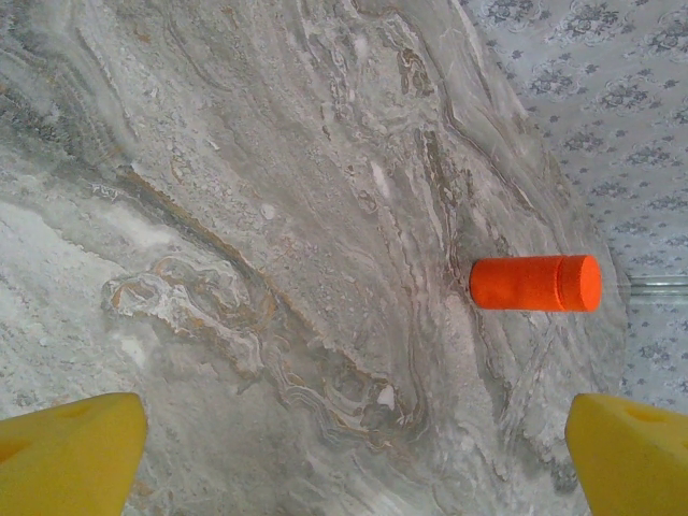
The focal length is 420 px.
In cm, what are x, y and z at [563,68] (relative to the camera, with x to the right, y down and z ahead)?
(25.9, -23.0, 50.5)

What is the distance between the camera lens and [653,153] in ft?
1.874

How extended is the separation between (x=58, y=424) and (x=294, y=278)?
21.9 centimetres

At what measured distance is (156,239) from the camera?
0.757 ft

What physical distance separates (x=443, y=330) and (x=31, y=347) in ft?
1.037

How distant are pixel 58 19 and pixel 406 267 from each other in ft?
0.930

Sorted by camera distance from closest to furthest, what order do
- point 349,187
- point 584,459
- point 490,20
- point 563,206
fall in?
point 584,459, point 349,187, point 490,20, point 563,206

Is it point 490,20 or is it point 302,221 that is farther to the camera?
point 490,20

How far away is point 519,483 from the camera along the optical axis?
482mm

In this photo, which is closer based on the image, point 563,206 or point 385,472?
point 385,472

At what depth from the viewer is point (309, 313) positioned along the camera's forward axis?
0.975ft

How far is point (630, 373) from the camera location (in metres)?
0.800

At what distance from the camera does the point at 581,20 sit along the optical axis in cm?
45.1

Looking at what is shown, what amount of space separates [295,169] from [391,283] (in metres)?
0.126

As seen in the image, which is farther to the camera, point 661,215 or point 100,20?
point 661,215

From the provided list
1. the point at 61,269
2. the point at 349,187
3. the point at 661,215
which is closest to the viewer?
the point at 61,269

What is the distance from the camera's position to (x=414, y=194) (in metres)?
0.383

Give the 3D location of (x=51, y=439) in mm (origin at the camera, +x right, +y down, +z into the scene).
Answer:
(-48, 29, 68)

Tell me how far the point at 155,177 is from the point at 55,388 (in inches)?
4.56

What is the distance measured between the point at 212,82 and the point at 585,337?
63.2 centimetres

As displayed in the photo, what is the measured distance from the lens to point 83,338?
0.205 m

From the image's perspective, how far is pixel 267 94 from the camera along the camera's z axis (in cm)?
28.4

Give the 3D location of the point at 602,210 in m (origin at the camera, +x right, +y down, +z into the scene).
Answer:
(0.427, -0.082, 0.705)
